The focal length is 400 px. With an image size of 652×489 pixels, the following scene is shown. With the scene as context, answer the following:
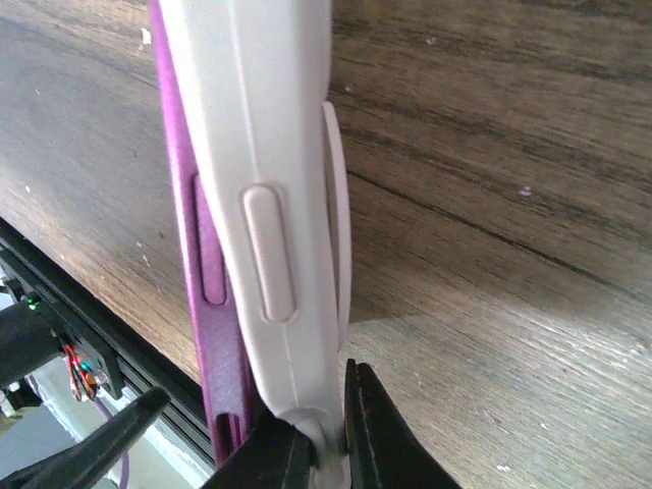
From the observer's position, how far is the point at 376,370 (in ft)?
0.451

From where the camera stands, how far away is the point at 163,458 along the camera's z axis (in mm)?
387

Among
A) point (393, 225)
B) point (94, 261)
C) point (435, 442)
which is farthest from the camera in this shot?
point (94, 261)

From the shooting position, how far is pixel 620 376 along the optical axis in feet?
0.289

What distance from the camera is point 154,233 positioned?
19.3 centimetres

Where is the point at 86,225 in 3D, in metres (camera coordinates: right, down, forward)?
(-0.147, -0.012, 0.243)

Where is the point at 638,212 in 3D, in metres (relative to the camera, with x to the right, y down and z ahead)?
(0.058, -0.006, 0.073)

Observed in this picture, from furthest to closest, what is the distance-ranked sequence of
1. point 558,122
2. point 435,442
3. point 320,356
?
point 435,442, point 558,122, point 320,356

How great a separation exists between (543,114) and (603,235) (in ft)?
0.088

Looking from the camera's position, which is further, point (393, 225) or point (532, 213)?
point (393, 225)

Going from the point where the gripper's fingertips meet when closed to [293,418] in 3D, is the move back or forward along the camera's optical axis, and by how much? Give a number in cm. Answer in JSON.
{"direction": "back", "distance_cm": 3.1}

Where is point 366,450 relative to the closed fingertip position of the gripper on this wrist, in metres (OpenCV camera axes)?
(0.005, -0.004, -0.038)

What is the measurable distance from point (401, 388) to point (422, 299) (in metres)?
0.040

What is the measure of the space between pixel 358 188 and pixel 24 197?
0.298 m

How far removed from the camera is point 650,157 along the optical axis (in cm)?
6.9

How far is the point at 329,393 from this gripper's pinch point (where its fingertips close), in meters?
0.038

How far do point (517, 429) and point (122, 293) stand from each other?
23.8 cm

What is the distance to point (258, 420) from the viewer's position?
6.9cm

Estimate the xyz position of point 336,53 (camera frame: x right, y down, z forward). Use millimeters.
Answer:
(3, -46, 95)

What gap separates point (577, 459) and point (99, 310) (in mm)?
339

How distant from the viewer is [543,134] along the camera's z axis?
7.7 centimetres

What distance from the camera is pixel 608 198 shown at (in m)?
0.075

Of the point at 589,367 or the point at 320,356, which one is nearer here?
the point at 320,356

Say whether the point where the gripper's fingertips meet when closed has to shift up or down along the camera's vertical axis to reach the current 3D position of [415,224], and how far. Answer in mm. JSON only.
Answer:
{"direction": "up", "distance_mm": 40}

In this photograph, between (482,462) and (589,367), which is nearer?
(589,367)

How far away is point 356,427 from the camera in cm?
6.4

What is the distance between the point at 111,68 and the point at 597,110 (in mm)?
163
